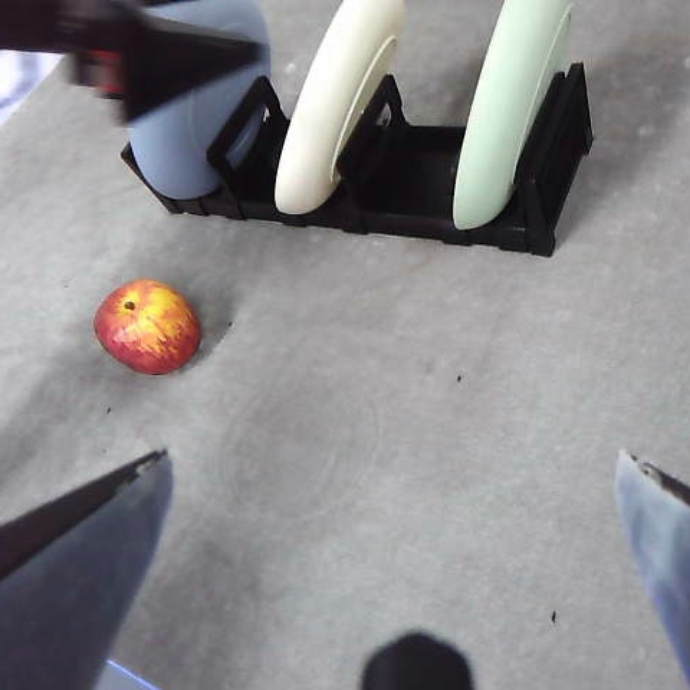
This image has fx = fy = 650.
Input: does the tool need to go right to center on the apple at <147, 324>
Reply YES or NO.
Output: NO
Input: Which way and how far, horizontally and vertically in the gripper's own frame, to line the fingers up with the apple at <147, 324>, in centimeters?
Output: left by 19.9; down by 9.3
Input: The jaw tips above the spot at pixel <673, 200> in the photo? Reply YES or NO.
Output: NO
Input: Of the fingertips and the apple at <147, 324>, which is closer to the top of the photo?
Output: the apple at <147, 324>
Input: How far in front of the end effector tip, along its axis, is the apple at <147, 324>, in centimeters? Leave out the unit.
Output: 35.1
